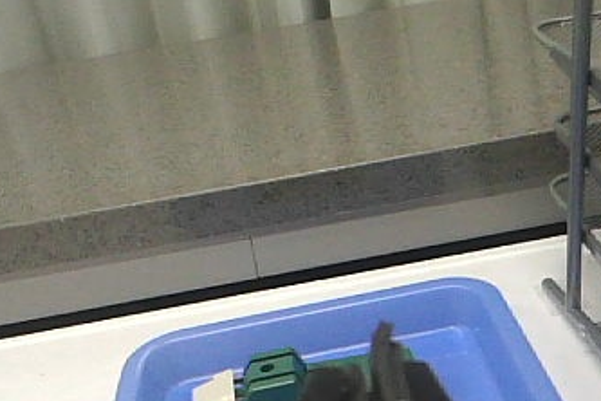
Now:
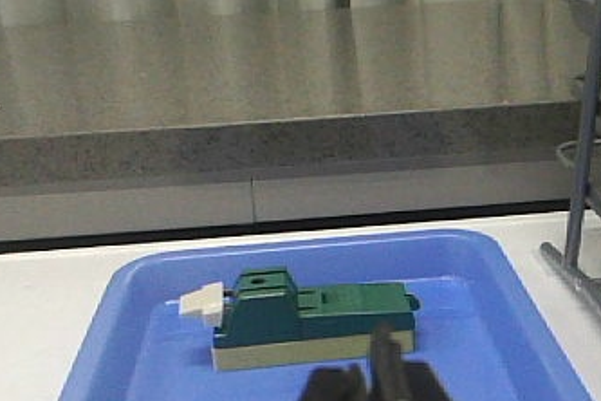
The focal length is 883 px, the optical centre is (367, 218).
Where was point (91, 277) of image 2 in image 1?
[103, 360]
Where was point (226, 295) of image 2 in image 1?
[237, 383]
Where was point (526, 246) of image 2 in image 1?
[527, 282]
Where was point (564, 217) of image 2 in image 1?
[562, 246]
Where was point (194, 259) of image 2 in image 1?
[202, 337]
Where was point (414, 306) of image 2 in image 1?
hidden
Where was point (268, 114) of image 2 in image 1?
[259, 172]
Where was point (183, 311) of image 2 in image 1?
out of view
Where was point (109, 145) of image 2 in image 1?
[106, 222]
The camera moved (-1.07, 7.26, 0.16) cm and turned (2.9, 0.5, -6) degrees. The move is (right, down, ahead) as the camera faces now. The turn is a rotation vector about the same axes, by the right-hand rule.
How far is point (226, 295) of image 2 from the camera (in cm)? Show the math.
Same point in image 1: (237, 383)
Lens distortion: small
Corrected for the turn = (237, 383) rotated by (-2.9, -0.5, 6) degrees = (209, 415)
Disparity in y = 415 - 295 = 120 px
Pixels from centre = 415 - 218 = 197 px
Depth = (focal length * move down - pixels from centre * move ahead) / disparity = (883 * 7.26 - 197 * 0.16) / 120 = (6410.58 - 31.52) / 120 = 6379.06 / 120 = 53.2 cm
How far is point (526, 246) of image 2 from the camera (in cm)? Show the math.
Same point in image 1: (527, 282)
Lens distortion: small
Corrected for the turn = (527, 282) rotated by (-2.9, -0.5, 6) degrees = (510, 343)
Disparity in y = 343 - 246 = 97 px
Pixels from centre = 343 - 218 = 125 px
Depth = (focal length * move down - pixels from centre * move ahead) / disparity = (883 * 7.26 - 125 * 0.16) / 97 = (6410.58 - 20) / 97 = 6390.58 / 97 = 65.9 cm
